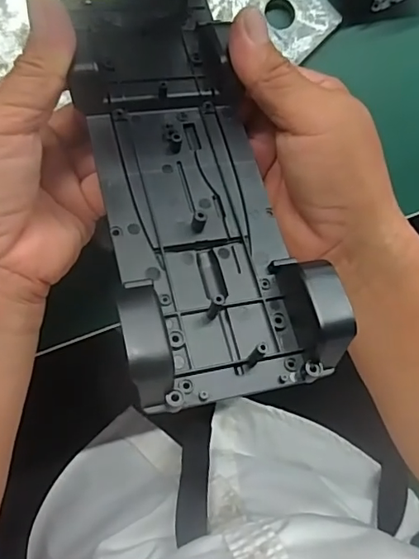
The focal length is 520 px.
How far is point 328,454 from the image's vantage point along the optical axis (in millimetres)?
480

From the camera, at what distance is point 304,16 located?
1.019 feet

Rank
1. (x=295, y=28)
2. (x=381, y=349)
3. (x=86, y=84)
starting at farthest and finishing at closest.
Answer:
(x=295, y=28)
(x=381, y=349)
(x=86, y=84)

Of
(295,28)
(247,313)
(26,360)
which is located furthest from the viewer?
(295,28)

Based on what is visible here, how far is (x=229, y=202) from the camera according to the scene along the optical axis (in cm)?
21.5

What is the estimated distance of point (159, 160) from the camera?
218 mm

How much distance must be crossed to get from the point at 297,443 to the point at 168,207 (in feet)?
1.12

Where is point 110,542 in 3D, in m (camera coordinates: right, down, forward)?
(-0.078, 0.208, 0.405)

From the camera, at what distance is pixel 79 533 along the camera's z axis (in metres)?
0.43

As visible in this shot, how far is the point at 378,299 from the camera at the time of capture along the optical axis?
0.25 meters

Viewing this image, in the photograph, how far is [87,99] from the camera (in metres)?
0.22

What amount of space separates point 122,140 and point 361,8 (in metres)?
0.19

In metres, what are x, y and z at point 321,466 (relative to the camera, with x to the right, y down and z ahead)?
(0.103, 0.173, 0.476)

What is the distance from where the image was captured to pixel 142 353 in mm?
160

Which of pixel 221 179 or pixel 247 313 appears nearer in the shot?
pixel 247 313

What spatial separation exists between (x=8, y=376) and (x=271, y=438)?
1.031 ft

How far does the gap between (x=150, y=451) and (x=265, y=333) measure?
1.051ft

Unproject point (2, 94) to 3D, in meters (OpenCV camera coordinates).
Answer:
(-0.081, -0.072, 0.204)

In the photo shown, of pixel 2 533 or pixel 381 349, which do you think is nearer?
pixel 381 349

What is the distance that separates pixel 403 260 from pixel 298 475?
0.28 meters

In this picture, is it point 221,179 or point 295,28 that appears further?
point 295,28

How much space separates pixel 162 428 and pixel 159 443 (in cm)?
1.5

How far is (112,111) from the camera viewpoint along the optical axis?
22.3 centimetres
